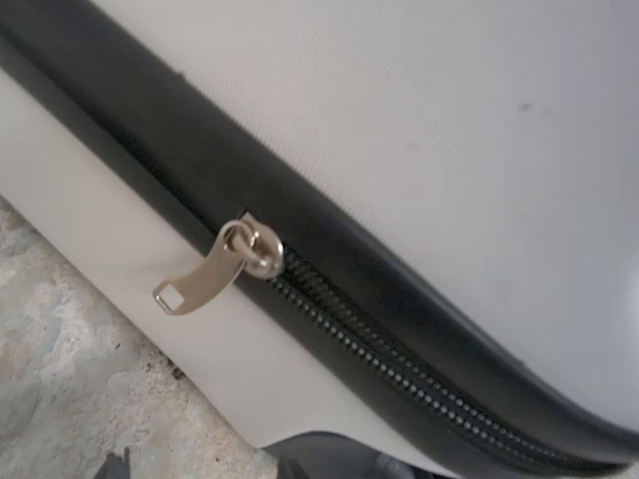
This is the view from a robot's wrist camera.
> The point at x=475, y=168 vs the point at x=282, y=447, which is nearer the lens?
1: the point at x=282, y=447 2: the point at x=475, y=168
2
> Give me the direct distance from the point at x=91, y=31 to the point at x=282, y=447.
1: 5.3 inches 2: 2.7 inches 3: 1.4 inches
1
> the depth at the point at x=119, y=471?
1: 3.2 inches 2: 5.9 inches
1
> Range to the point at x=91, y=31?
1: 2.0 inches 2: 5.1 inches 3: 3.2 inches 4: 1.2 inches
3
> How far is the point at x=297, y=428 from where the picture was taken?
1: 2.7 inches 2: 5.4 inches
2
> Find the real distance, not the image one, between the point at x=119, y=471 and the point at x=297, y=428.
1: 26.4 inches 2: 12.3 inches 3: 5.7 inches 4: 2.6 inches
4
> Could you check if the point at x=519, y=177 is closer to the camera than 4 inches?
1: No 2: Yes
2
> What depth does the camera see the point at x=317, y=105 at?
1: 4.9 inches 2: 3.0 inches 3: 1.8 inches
2
